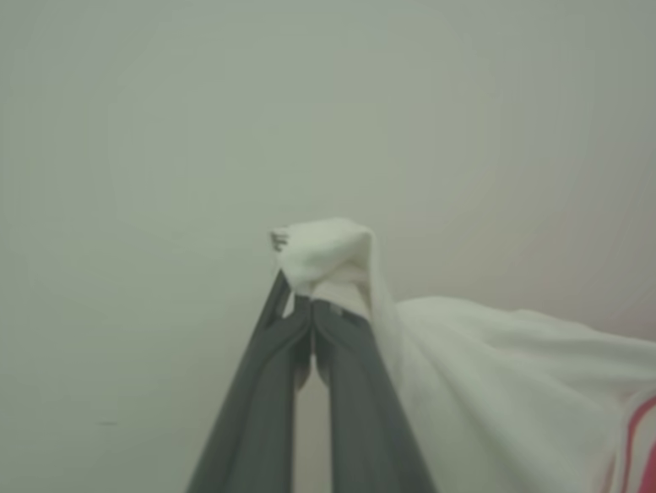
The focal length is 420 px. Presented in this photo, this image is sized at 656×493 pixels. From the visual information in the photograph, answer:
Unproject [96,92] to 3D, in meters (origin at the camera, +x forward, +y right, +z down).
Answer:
(0.199, -0.113, -0.075)

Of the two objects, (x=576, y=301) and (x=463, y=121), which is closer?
(x=463, y=121)

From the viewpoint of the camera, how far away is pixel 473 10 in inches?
7.68

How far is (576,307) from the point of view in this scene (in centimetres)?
24.7

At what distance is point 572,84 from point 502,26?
48mm

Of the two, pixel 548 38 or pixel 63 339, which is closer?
pixel 548 38

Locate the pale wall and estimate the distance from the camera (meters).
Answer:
(46, 110), 0.201 meters

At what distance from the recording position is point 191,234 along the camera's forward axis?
22.3 cm

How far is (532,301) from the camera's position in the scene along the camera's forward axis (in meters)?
0.244

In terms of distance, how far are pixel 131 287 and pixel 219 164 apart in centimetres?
8.7

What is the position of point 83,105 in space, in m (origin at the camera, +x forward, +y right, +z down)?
(0.201, -0.121, -0.070)

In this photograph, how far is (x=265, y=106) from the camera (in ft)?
0.671

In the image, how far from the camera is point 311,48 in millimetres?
197

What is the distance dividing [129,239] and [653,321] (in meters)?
0.316

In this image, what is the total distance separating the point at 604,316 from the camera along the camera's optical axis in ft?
0.820

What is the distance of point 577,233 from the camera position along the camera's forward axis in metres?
0.232

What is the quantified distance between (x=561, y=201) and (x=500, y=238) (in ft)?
0.127
